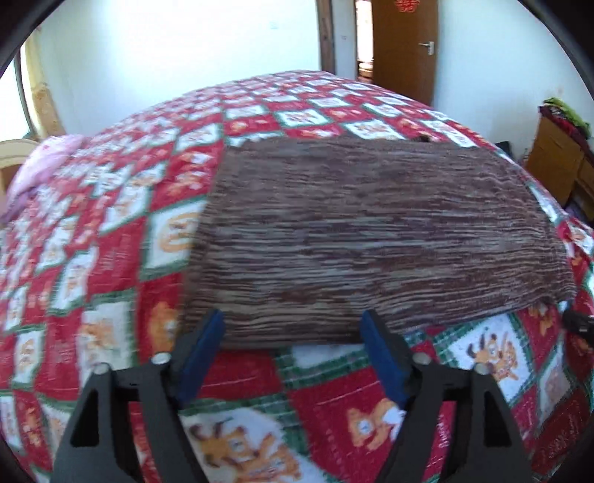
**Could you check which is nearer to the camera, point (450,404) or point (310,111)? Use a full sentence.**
In the comparison between point (450,404) and point (310,111), the closer to the camera is point (450,404).

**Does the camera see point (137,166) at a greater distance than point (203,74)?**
nope

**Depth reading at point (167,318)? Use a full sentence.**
Seen from the camera, point (167,318) lies at a depth of 13.3 cm.

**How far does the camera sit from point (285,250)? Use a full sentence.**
The estimated depth of point (285,250) from the camera is 15.8 cm.

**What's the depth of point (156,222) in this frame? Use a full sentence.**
The distance between the lens and point (156,222) is 20.1 cm.

